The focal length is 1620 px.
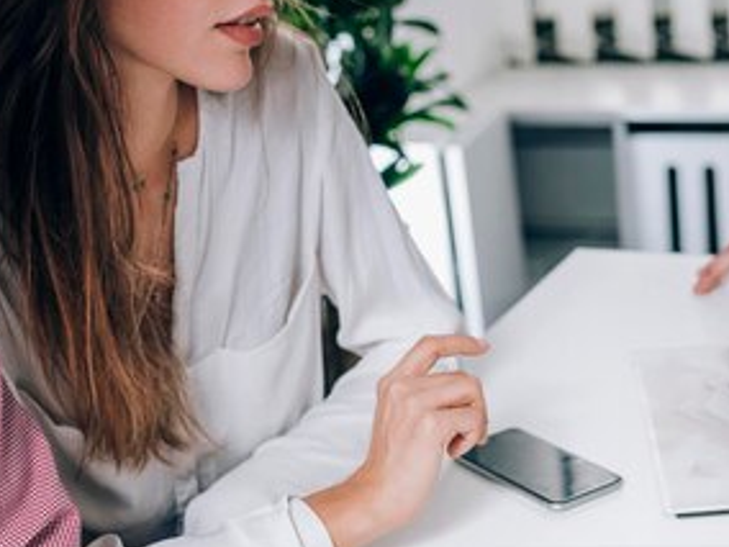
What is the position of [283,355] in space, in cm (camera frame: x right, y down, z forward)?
(-7, 7, 142)

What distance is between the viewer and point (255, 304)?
1425 millimetres

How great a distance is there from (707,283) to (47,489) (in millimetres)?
744

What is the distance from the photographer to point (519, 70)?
3486 mm

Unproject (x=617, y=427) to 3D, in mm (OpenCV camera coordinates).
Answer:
(207, 126, 1315)

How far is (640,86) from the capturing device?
10.6ft

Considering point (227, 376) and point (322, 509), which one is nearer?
point (322, 509)

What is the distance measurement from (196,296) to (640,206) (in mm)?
1917

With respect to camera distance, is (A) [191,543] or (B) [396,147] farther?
(B) [396,147]

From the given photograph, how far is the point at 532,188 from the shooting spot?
3.47m

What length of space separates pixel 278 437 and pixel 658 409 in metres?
0.33

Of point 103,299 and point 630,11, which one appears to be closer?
point 103,299

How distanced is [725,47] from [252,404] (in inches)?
85.3

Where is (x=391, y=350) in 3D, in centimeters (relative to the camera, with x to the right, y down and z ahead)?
(2, 7, 146)

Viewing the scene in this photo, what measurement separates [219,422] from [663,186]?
1901 mm

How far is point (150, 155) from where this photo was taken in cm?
138

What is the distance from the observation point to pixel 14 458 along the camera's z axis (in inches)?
41.0

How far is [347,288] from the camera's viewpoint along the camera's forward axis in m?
1.49

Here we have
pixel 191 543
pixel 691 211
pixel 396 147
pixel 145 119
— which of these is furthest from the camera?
pixel 691 211

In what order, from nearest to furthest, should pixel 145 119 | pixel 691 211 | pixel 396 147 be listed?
pixel 145 119
pixel 396 147
pixel 691 211

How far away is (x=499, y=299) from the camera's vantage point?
3.31m

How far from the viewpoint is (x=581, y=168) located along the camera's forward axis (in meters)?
3.40

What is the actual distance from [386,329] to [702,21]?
2.00 metres
